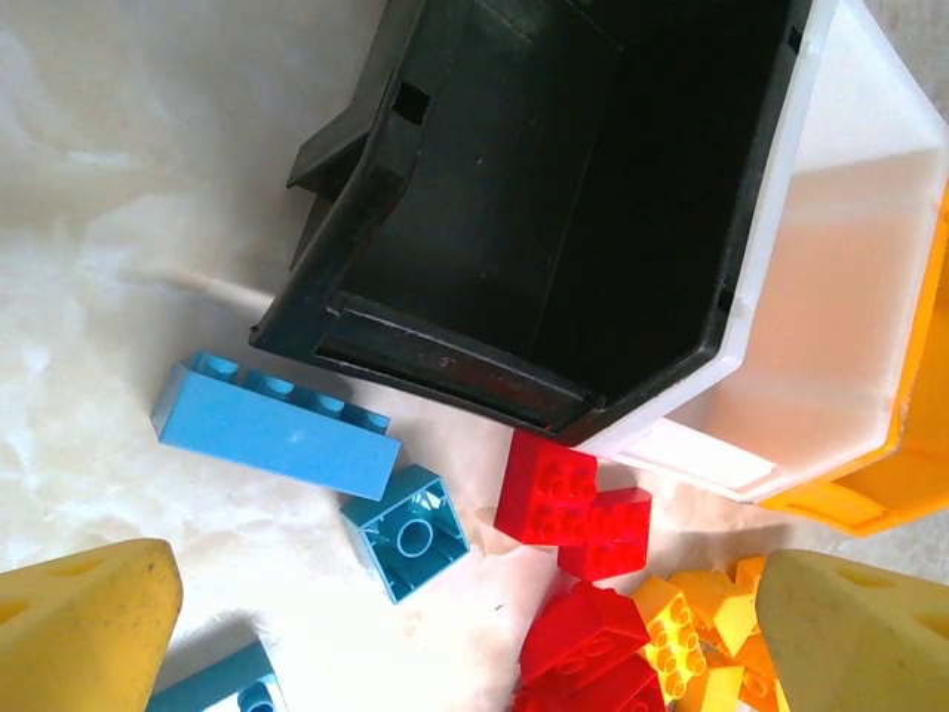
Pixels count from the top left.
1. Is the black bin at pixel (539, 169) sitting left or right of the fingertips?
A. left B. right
B
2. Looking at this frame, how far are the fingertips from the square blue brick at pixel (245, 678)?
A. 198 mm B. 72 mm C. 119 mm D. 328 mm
C
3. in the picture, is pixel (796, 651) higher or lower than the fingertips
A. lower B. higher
A
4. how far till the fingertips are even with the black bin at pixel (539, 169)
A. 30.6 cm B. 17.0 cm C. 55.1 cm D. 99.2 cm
B
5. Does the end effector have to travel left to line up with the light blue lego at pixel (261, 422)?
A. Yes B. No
A
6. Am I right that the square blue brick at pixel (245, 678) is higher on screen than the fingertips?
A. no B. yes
A
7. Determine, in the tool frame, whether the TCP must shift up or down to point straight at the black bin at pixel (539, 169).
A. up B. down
A
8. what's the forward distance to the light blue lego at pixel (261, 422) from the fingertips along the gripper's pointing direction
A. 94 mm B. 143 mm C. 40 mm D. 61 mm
D
